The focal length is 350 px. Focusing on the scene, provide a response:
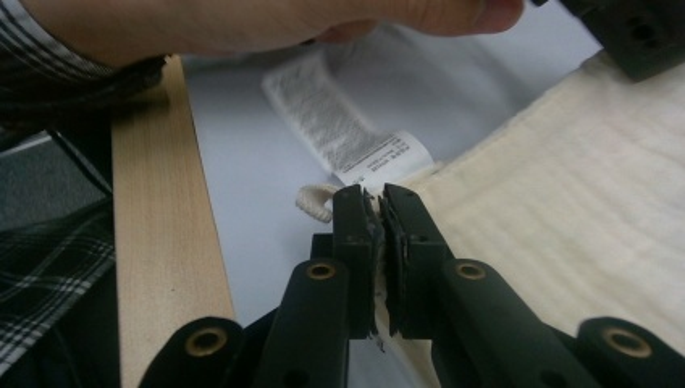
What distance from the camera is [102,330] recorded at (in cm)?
20.6

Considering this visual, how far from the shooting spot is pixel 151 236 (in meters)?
0.155

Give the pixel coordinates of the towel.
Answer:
(582, 178)

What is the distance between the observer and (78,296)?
21.4 cm

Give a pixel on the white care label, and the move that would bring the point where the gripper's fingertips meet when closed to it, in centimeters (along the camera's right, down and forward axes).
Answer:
[356,133], offset (-0.3, -3.3, 4.1)

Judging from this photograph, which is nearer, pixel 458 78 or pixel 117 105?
pixel 458 78

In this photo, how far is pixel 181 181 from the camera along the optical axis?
166mm

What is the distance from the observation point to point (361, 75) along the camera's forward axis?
169mm

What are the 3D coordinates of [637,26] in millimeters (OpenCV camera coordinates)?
(104, -59, 123)

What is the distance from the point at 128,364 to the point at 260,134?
104mm

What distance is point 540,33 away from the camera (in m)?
0.171

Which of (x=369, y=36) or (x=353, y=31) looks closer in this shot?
(x=353, y=31)

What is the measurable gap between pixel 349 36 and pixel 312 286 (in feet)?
0.391

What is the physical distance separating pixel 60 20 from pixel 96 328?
16.7 cm

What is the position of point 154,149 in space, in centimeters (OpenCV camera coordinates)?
(-9.6, -2.2, 17.8)

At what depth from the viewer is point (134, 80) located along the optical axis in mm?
173

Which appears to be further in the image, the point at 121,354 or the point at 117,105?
the point at 117,105

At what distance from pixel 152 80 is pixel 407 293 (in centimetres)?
17.4

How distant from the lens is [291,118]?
0.525 ft
